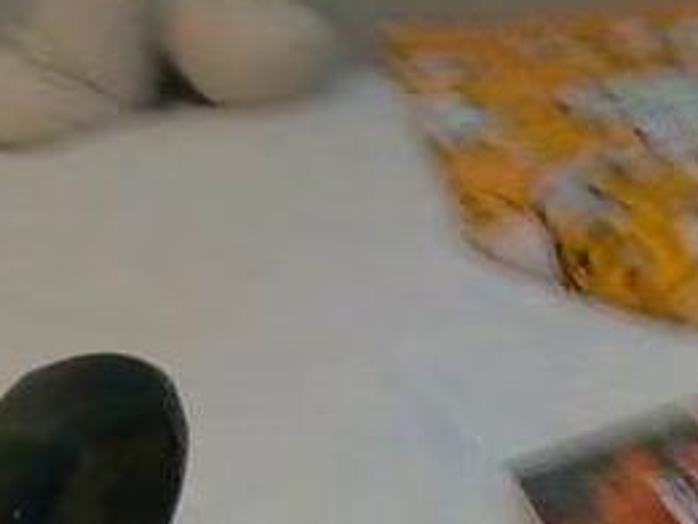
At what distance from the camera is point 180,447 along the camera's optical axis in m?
0.10

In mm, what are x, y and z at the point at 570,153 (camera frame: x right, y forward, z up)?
(187, 923, 90)

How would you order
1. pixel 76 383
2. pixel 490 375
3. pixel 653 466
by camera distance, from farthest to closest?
pixel 490 375 > pixel 653 466 > pixel 76 383

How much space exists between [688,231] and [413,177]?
0.31 m

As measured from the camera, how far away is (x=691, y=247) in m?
0.67

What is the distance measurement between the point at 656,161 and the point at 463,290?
0.788ft

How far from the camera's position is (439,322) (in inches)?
27.20

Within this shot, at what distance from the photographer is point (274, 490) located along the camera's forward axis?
21.17 inches

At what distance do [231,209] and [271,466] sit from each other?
413 mm

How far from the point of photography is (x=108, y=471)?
0.08 meters

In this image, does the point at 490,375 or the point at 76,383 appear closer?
the point at 76,383

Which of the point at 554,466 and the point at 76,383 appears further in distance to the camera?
the point at 554,466

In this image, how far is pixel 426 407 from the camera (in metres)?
0.59

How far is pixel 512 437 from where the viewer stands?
55.3cm

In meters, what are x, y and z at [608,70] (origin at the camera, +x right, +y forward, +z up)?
(0.277, 1.169, 0.203)

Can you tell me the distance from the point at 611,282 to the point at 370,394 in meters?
0.18

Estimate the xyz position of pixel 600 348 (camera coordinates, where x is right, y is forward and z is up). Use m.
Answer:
(0.145, 0.626, -0.051)

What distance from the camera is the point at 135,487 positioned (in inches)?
3.57

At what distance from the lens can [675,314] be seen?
64.3 cm

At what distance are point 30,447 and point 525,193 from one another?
30.91 inches

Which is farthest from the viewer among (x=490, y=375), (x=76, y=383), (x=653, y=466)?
(x=490, y=375)

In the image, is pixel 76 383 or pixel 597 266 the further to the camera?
pixel 597 266

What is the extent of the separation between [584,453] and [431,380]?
133mm
